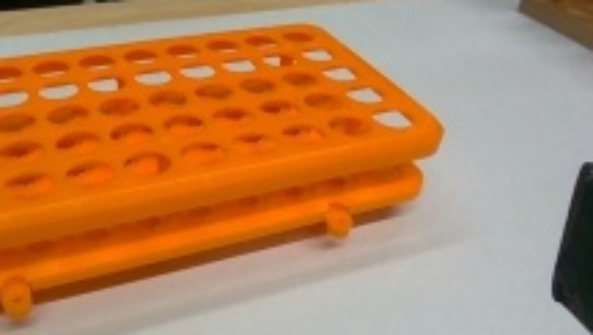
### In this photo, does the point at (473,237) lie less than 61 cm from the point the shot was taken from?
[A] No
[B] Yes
B

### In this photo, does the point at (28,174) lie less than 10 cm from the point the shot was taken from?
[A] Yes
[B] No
B

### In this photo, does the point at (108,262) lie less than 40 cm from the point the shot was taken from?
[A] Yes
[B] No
A

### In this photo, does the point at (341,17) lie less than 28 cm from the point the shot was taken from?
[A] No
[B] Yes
A

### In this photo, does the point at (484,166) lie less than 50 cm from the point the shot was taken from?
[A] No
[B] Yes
B

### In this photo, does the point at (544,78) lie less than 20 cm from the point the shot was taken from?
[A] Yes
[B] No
B

